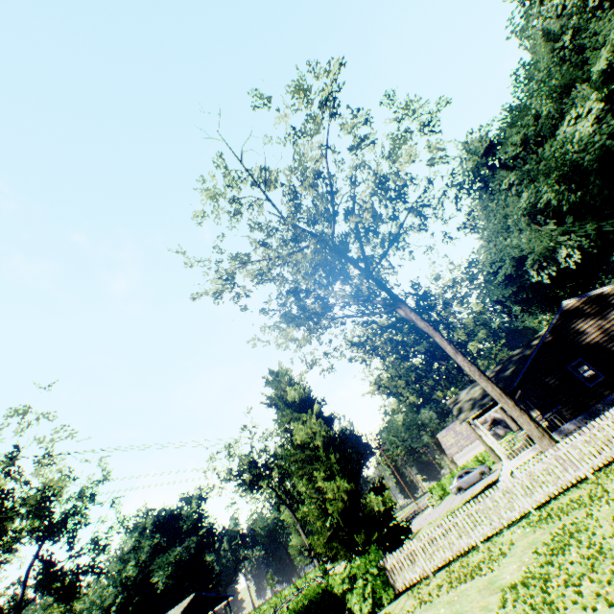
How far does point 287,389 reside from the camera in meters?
25.0

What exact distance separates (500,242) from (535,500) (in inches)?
965

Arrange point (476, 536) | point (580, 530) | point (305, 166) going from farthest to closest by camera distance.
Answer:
1. point (305, 166)
2. point (476, 536)
3. point (580, 530)

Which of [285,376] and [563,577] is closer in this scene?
[563,577]

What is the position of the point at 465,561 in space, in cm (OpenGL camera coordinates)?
(612, -981, -1183)

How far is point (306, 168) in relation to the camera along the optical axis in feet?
54.2

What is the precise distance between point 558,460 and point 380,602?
32.3 feet

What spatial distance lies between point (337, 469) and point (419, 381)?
109 ft

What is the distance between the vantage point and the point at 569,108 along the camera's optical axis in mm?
24656

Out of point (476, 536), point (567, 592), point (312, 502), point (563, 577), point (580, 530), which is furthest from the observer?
point (312, 502)

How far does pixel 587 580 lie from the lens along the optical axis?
623 cm

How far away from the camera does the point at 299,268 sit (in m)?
18.5

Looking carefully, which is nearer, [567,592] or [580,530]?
[567,592]

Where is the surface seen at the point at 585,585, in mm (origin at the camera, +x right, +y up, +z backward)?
(5564, -5564, -6129)

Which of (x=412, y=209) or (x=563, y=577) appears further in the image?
(x=412, y=209)

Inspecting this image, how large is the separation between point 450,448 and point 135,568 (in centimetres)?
5654

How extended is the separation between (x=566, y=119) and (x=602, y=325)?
1616 centimetres

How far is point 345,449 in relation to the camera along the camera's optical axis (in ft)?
77.7

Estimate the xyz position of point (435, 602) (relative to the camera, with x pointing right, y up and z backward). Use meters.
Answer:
(4.30, -9.91, -10.31)

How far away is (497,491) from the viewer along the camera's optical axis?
12.8 meters

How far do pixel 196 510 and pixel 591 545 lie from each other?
63245 mm

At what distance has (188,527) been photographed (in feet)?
178

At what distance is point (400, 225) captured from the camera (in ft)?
59.9
